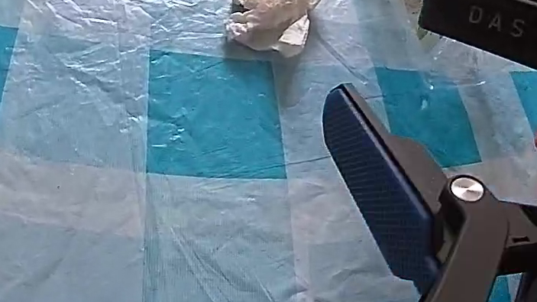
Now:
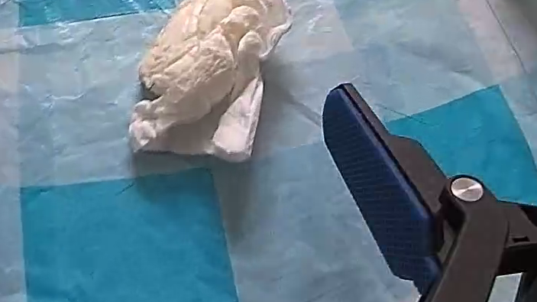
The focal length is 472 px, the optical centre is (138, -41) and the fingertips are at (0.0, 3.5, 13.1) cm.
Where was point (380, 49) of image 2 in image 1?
[374, 29]
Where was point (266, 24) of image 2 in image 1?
out of view
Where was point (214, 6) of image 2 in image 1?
out of view
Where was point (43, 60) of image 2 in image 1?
out of view
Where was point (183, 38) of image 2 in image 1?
out of view
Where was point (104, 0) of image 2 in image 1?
out of view
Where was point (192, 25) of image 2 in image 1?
out of view
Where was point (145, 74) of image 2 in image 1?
out of view
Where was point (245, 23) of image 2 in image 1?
out of view
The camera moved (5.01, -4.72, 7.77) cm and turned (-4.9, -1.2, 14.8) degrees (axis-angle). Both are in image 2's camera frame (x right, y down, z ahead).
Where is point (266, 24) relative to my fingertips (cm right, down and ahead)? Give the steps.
In image 1: out of view, so can't triangulate
Depth ≈ 14.1 cm
Right of the camera ≈ 4.0 cm
Down from the camera ≈ 2.0 cm
From the fingertips = (right, down, depth) − fingertips = (4.0, 2.0, 14.1) − (0.0, 3.5, 13.1) = (4.0, -1.5, 1.0) cm
Between the fingers? maybe
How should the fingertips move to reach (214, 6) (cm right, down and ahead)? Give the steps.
In image 1: out of view, so can't triangulate
Depth ≈ 14.4 cm
Right of the camera = (x − centre x) × depth / focal length = (214 − 138) × 14.4 / 472 = 2.3 cm
Down from the camera = (y − centre y) × depth / focal length = (6 − (-41)) × 14.4 / 472 = 1.4 cm
From the fingertips = (right, down, depth) − fingertips = (2.3, 1.4, 14.4) − (0.0, 3.5, 13.1) = (2.3, -2.1, 1.3) cm
Between the fingers? no
